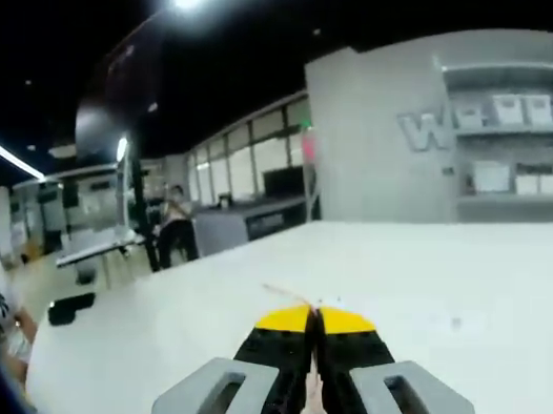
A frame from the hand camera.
pixel (415,310) depth:
27 cm
depth reading for pixel (183,246):
258 cm
measured distance pixel (360,116) to pixel (415,310):
243 cm
depth separation pixel (418,354) to pixel (444,37):
118 cm
pixel (350,154) depth:
241 cm
pixel (360,116) depth value:
226 cm
